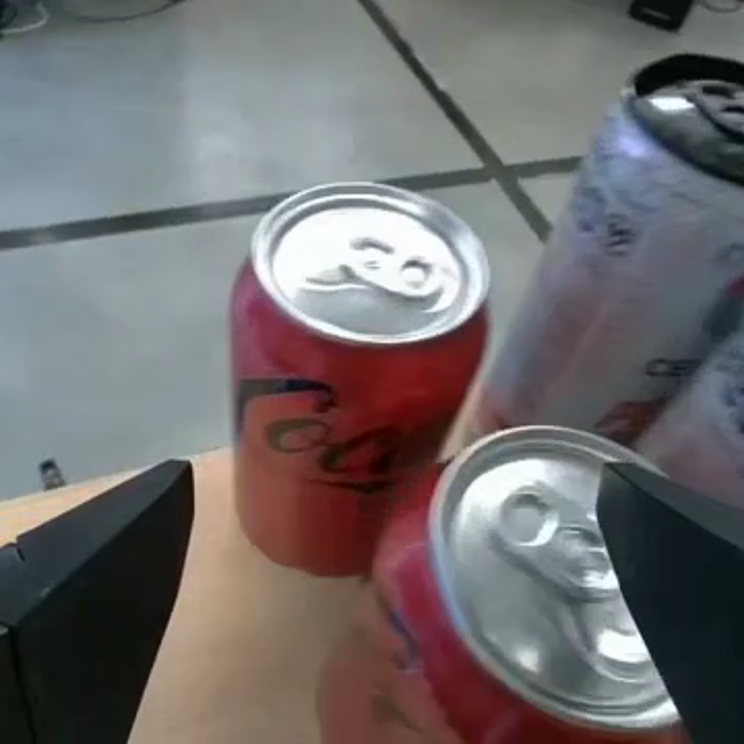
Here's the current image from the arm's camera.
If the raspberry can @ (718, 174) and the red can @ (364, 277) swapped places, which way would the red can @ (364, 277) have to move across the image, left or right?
Right.
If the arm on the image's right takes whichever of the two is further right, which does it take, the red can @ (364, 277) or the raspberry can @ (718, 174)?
The raspberry can.
